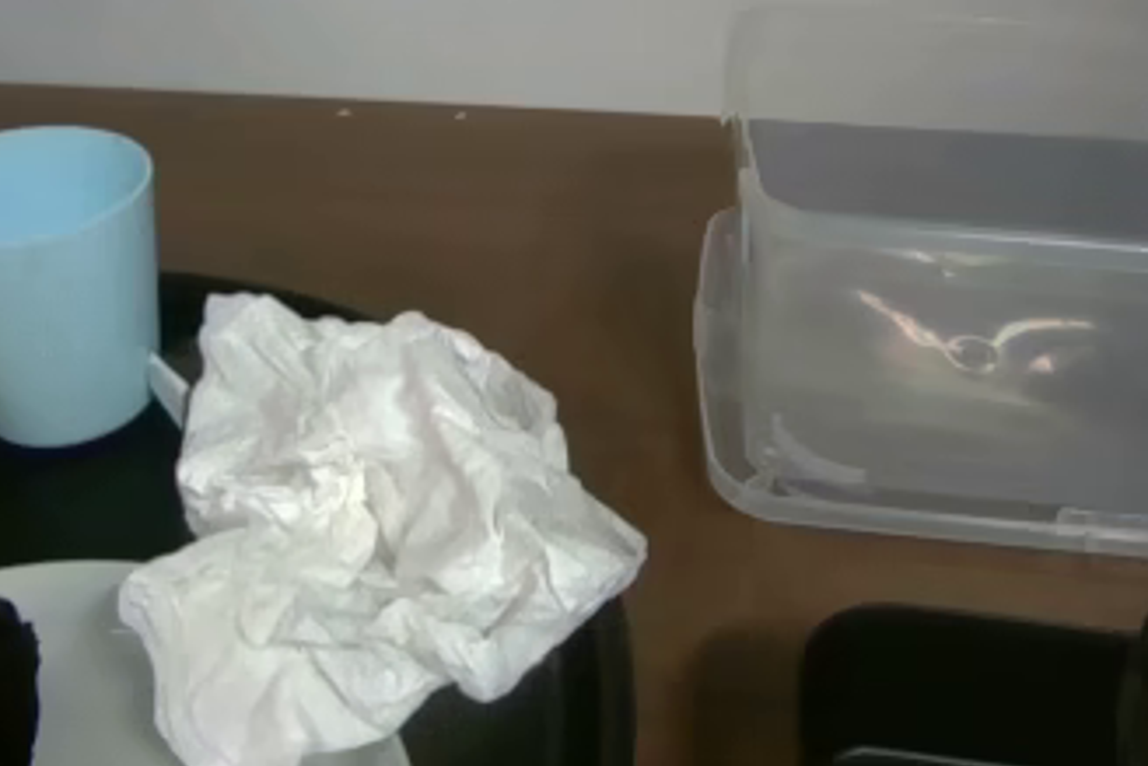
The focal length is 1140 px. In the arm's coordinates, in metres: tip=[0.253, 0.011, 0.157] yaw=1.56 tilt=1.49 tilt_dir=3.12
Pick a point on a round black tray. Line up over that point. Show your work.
Round black tray: at (523, 760)
Where the gripper would land: below the image
Offset right in the image ≈ -0.007 m
Offset up in the image ≈ 0.107 m
Image right, in the arm's axes = (cos(yaw), sin(yaw)) = (cos(1.56), sin(1.56)) = (0.011, 1.000)
Image up, in the arm's axes = (-sin(yaw), cos(yaw)) = (-1.000, 0.011)
Move = offset right · image right + offset up · image up = -0.007 · (0.011, 1.000) + 0.107 · (-1.000, 0.011) = (-0.107, -0.006) m
Target = tip + move = (0.253, 0.011) + (-0.107, -0.006) = (0.146, 0.005) m
Distance to move = √((-0.107)² + (-0.006)²) = 0.107 m
Lined up before the move (within 0.02 m)? 0.107 ≥ 0.02, so no
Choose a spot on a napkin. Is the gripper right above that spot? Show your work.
Napkin: at (407, 557)
Where the gripper would land: below the image
Offset right in the image ≈ -0.036 m
Offset up in the image ≈ 0.134 m
Image right, in the arm's axes = (cos(yaw), sin(yaw)) = (cos(1.56), sin(1.56)) = (0.011, 1.000)
Image up, in the arm's axes = (-sin(yaw), cos(yaw)) = (-1.000, 0.011)
Move = offset right · image right + offset up · image up = -0.036 · (0.011, 1.000) + 0.134 · (-1.000, 0.011) = (-0.134, -0.035) m
Target = tip + move = (0.253, 0.011) + (-0.134, -0.035) = (0.119, -0.024) m
Distance to move = √((-0.134)² + (-0.035)²) = 0.138 m
Lined up (within 0.02 m)? 0.138 ≥ 0.02, so no
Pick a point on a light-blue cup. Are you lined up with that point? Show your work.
Light-blue cup: at (15, 211)
Where the gripper would land: below the image
Offset right in the image ≈ -0.182 m
Offset up in the image ≈ 0.265 m
Image right, in the arm's axes = (cos(yaw), sin(yaw)) = (cos(1.56), sin(1.56)) = (0.011, 1.000)
Image up, in the arm's axes = (-sin(yaw), cos(yaw)) = (-1.000, 0.011)
Move = offset right · image right + offset up · image up = -0.182 · (0.011, 1.000) + 0.265 · (-1.000, 0.011) = (-0.267, -0.179) m
Target = tip + move = (0.253, 0.011) + (-0.267, -0.179) = (-0.014, -0.168) m
Distance to move = √((-0.267)² + (-0.179)²) = 0.321 m
Lined up (within 0.02 m)? 0.321 ≥ 0.02, so no
